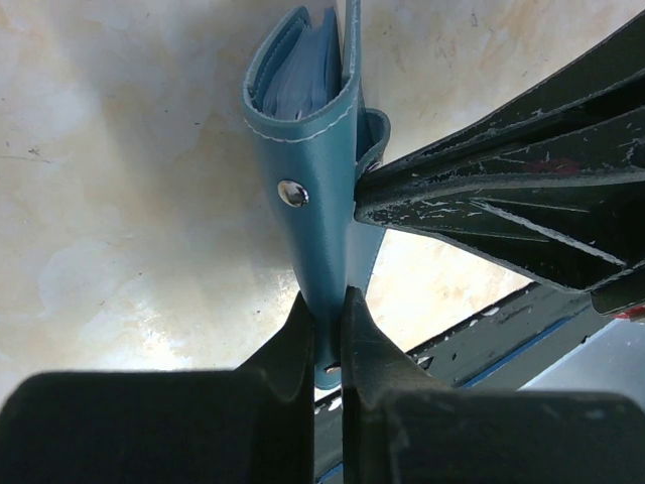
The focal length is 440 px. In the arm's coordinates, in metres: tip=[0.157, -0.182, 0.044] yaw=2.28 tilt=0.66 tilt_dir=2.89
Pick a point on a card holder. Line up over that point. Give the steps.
Card holder: pixel (320, 148)
Spot straight below the gripper: (284, 253)
Error right in the image ≈ -0.026 m (measured parallel to the ground, though from here the point appears right of the landing spot)
Error up in the image ≈ 0.065 m
Image right, in the arm's axes = (cos(yaw), sin(yaw)) = (cos(2.28), sin(2.28)) = (-0.651, 0.759)
Image up, in the arm's axes = (-sin(yaw), cos(yaw)) = (-0.759, -0.651)
Move = error right × image right + error up × image up = -0.026 × (-0.651, 0.759) + 0.065 × (-0.759, -0.651) = (-0.032, -0.062) m
Target = tip + move = (0.157, -0.182) + (-0.032, -0.062) = (0.125, -0.244) m
Length of the move = √((-0.032)² + (-0.062)²) = 0.070 m
Lined up already (within 0.02 m)? 0.070 ≥ 0.02, so no
